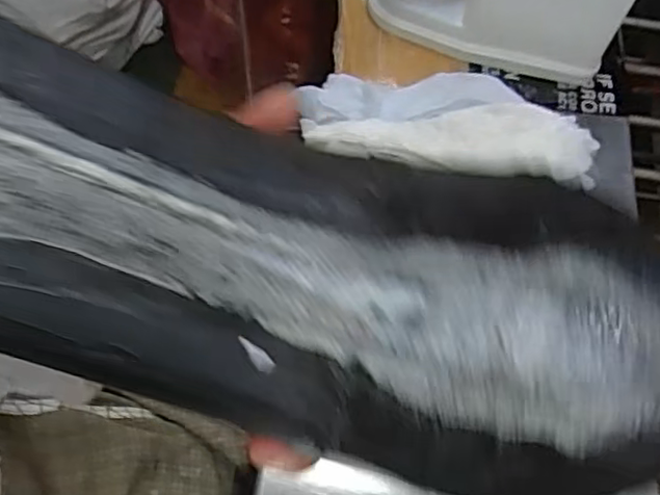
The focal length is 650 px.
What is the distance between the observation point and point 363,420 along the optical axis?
149 millimetres

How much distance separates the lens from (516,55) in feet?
1.884

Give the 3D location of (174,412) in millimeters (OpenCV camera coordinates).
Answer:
(-124, 132, 503)

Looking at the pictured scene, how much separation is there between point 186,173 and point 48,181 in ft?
0.098

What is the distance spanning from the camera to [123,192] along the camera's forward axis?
135 millimetres

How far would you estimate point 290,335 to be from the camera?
0.481 feet

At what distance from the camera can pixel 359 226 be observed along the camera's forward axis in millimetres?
160

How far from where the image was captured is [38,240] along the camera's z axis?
127 mm

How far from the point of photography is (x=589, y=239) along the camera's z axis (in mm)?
198

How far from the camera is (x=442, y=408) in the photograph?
0.160 metres

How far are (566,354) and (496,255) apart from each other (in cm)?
3.4

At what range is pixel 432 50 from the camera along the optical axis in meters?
0.593

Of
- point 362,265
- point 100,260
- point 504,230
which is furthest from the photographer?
point 504,230

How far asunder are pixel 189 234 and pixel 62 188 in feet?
0.091

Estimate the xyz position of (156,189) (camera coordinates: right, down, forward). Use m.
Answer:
(-0.037, -0.012, 0.139)

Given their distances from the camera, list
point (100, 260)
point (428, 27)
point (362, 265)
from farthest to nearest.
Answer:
point (428, 27)
point (362, 265)
point (100, 260)

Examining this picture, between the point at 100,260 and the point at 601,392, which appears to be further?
the point at 601,392

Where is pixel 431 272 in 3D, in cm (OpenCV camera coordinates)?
(2.5, 0.7, 16.5)

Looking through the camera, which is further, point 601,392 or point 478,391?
point 601,392

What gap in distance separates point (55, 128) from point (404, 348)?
9.2cm

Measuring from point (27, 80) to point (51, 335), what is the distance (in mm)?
53

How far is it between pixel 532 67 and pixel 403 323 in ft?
1.559

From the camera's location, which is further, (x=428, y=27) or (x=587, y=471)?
(x=428, y=27)
